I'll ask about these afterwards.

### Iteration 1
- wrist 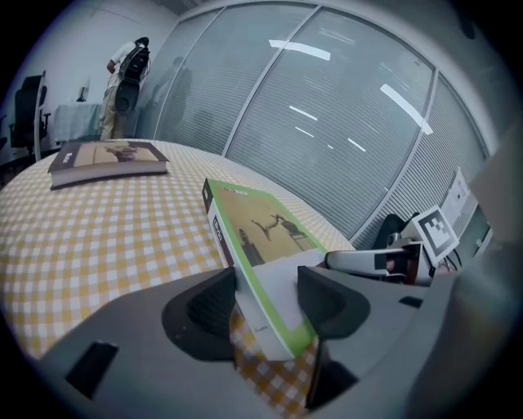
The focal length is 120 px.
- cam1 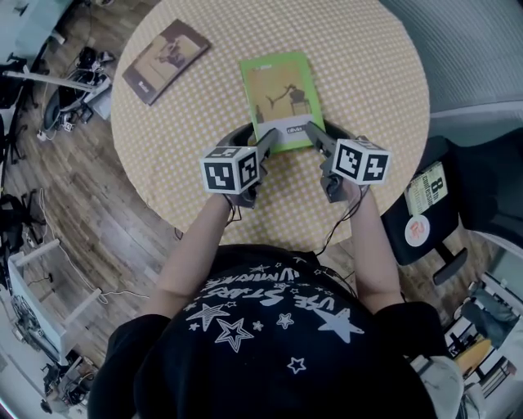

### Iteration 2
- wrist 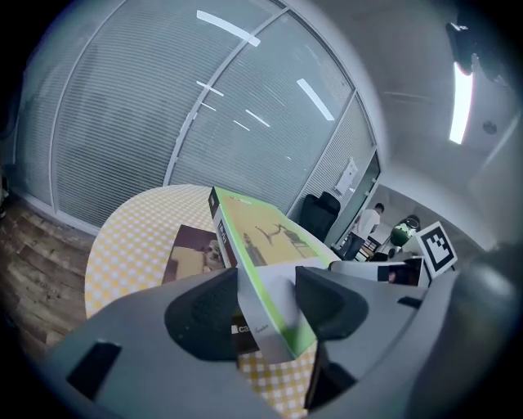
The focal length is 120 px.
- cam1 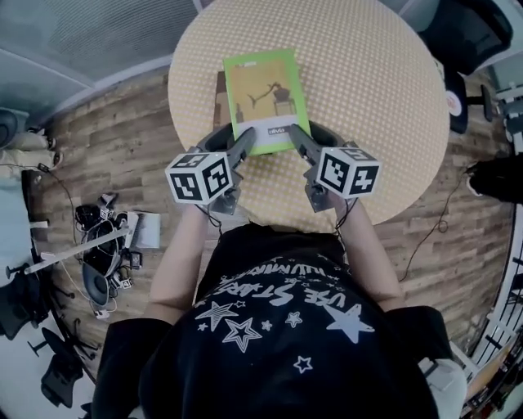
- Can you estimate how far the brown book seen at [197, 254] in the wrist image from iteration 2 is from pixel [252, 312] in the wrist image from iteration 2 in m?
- Around 0.166 m, point to point.
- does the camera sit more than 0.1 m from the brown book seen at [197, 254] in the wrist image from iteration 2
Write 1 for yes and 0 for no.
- 1
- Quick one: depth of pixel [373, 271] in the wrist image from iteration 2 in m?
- 0.105 m.
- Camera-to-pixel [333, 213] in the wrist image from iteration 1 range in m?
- About 0.736 m.
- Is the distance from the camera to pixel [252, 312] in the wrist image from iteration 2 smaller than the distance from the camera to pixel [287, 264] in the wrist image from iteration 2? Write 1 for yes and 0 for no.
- 1
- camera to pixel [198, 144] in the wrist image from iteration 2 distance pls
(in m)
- It's 0.662 m away.
